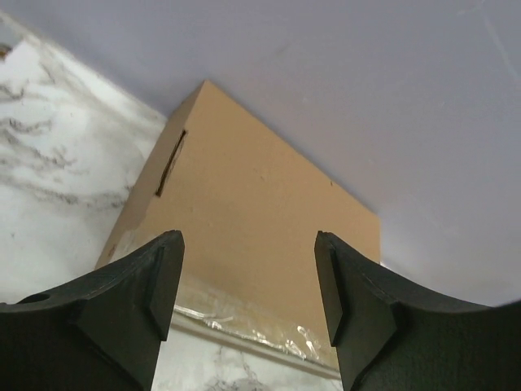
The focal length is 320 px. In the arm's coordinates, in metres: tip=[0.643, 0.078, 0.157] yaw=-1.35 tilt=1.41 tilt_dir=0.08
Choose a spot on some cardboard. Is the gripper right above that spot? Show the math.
Cardboard: at (247, 199)
Spot straight below the gripper: (176, 270)
Gap right in the picture ≈ 0.052 m
Gap up in the picture ≈ 0.065 m
Picture right, in the arm's axes = (cos(yaw), sin(yaw)) = (cos(-1.35), sin(-1.35)) = (0.219, -0.976)
Picture up, in the arm's axes = (-sin(yaw), cos(yaw)) = (0.976, 0.219)
Move = gap right × picture right + gap up × picture up = 0.052 × (0.219, -0.976) + 0.065 × (0.976, 0.219) = (0.075, -0.037) m
New position = tip + move = (0.643, 0.078) + (0.075, -0.037) = (0.718, 0.041) m
Distance to move = √(0.075² + (-0.037)²) = 0.084 m
Lined up (within 0.02 m)? 0.084 ≥ 0.02, so no
